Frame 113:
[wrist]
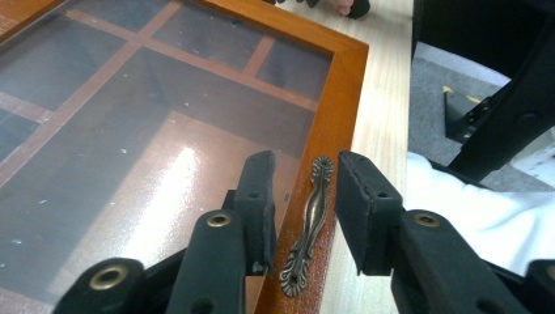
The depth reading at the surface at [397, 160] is 9.1 inches.
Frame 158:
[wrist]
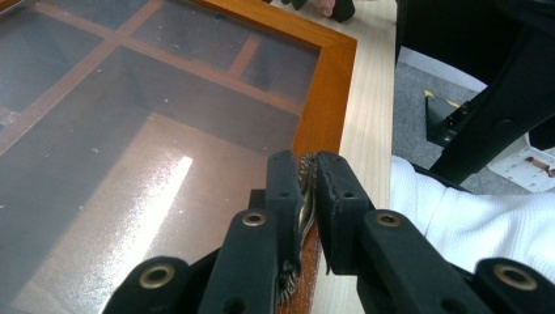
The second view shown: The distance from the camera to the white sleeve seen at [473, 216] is 11.8 inches.
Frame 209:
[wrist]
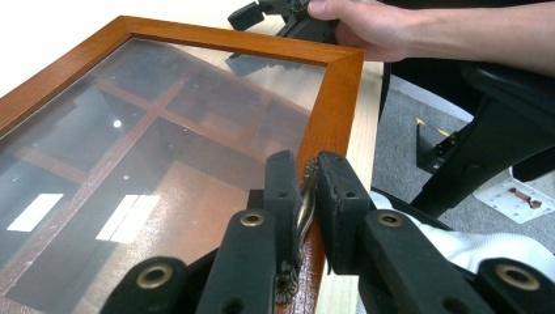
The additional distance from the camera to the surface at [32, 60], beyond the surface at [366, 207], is 6.6 inches.
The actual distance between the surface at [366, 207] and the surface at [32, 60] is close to 12.1 inches.
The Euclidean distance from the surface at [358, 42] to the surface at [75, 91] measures 11.0 inches.
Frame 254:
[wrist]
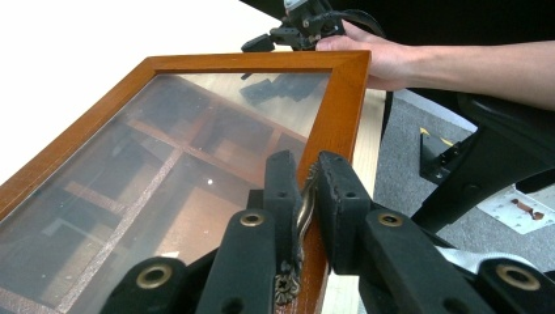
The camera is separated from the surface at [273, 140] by 7.5 inches.
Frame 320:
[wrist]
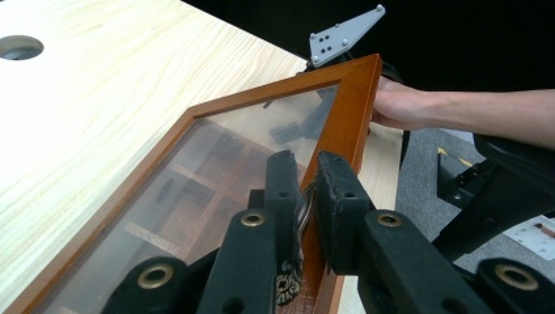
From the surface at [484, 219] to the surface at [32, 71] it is 26.0 inches.
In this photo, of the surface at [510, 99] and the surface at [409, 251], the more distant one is the surface at [510, 99].
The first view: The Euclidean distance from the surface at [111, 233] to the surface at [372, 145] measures 7.5 inches.
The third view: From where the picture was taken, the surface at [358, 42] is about 12.7 inches away.
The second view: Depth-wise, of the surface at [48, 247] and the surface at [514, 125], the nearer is the surface at [48, 247].
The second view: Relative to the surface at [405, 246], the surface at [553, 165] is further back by 41.9 inches.
